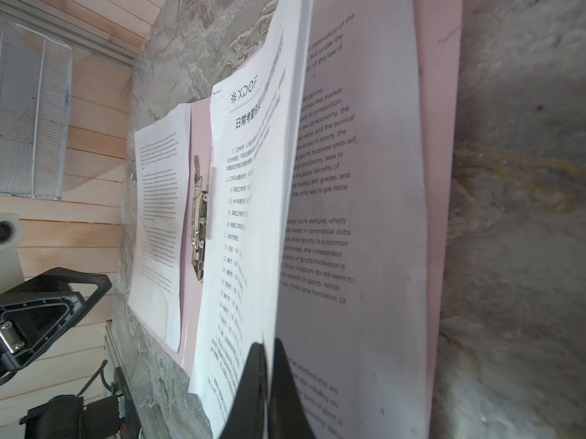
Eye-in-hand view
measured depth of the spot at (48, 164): 48.5 cm
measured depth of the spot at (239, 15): 24.3 cm
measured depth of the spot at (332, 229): 15.0 cm
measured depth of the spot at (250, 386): 7.0 cm
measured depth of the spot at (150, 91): 47.0 cm
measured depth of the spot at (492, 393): 10.5 cm
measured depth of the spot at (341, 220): 14.6 cm
